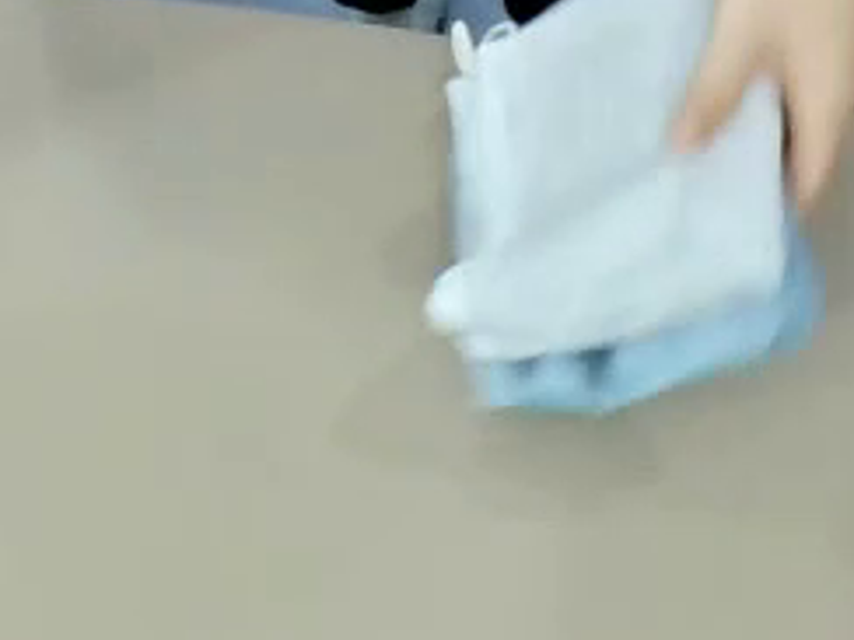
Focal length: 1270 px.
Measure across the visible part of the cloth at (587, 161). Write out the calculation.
Actual size ≈ 19.4 cm
Endpoints: (540, 23), (664, 387)
Size in pixels = sqrt((664 - 540)^2 + (387 - 23)^2) = 385 px
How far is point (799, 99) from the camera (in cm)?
54.4
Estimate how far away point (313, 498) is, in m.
0.649
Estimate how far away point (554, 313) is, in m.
0.575
